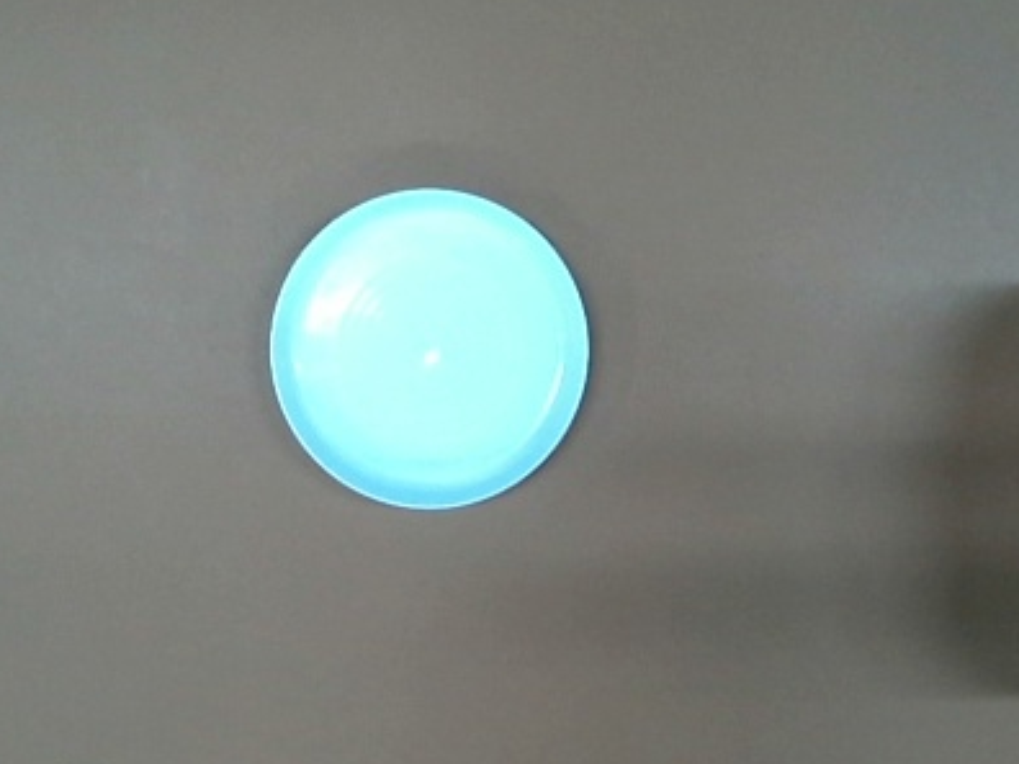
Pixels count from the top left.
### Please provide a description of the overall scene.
A single light blue, round plate with a raised rim rests on a plain grey surface, seen from above. Light reflects off its glossy interior. A dark, blurred shape or shadow appears along the right edge of the view.

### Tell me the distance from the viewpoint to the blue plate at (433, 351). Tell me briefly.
In this image, the depth of the blue plate at (433, 351) is roughly 59.2 cm.

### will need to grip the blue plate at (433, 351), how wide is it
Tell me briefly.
The blue plate at (433, 351) has a width of 18.9 cm.

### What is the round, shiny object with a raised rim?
A light blue plate

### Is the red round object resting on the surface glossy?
The round object is light blue rather than red, and it does appear glossy.

